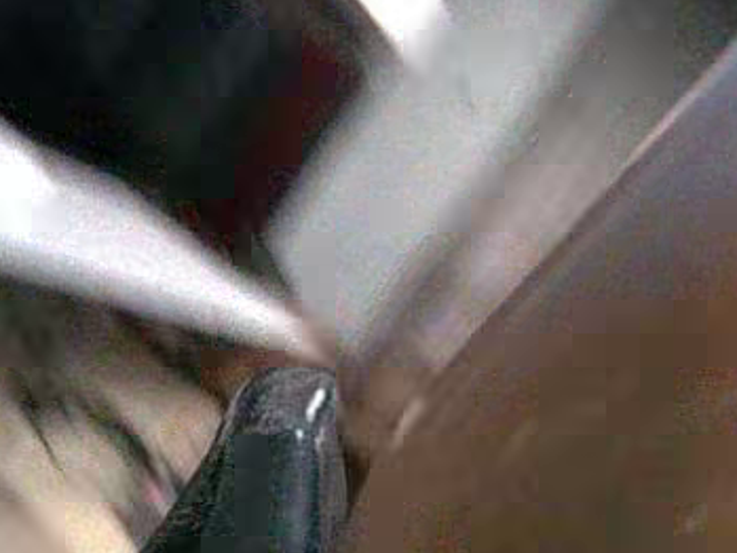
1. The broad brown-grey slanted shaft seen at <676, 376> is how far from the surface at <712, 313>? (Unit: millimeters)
6 millimeters.
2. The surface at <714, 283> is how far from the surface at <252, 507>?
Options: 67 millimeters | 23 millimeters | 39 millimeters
39 millimeters
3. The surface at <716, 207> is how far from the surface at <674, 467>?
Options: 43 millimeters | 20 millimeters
20 millimeters
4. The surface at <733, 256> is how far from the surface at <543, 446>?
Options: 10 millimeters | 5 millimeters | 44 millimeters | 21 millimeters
21 millimeters
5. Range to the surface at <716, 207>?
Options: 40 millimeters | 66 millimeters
66 millimeters
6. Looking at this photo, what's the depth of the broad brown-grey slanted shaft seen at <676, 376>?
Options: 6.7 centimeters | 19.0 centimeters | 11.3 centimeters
6.7 centimeters
